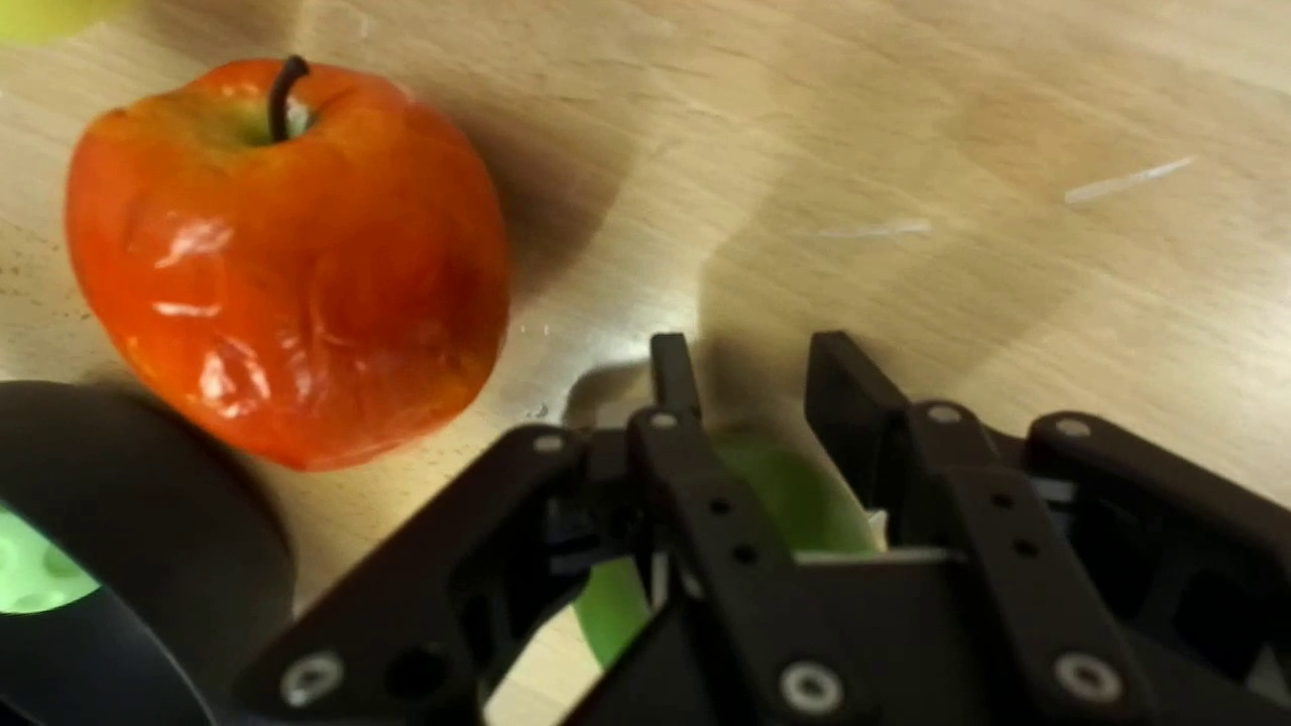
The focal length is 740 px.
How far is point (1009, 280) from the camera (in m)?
0.141
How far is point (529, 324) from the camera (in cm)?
18.8
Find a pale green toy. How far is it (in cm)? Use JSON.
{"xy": [46, 581], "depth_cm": 27.1}
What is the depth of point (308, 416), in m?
0.128
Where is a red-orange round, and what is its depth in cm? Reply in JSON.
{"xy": [294, 270], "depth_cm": 11.4}
